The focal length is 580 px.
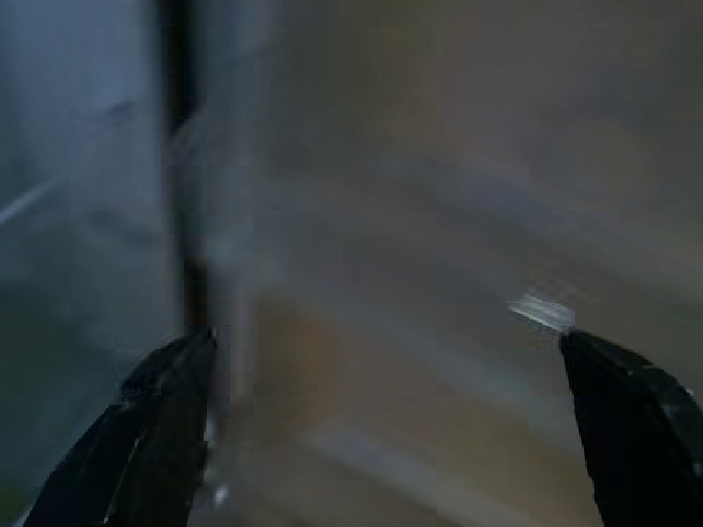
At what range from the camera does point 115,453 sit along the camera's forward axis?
2.84 inches

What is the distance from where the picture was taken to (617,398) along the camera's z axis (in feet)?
0.288

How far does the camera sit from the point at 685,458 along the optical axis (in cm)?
7.2

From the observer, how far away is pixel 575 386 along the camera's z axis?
0.337 feet

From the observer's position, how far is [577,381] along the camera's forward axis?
102 mm

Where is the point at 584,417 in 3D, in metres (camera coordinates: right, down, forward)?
(0.041, 0.027, 0.100)

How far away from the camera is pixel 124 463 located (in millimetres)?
71

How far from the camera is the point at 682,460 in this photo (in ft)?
0.237

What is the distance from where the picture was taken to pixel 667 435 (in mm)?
75

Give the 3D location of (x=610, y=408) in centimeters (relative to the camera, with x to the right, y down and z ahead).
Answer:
(4.1, 2.3, 9.0)

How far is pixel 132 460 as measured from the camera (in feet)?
0.235

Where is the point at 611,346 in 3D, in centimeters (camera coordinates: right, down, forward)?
(4.4, 1.4, 9.7)
